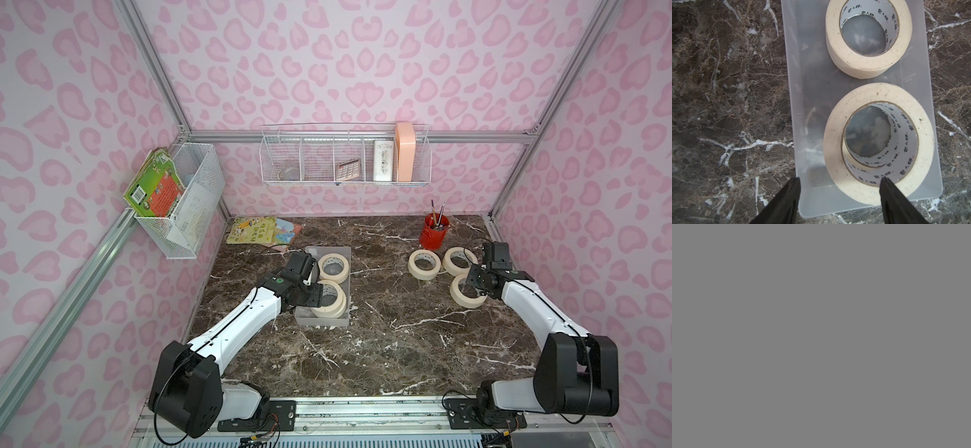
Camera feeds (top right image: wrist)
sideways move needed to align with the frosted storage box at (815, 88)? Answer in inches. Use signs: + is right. -1.5
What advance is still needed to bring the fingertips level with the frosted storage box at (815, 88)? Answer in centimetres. 13.1
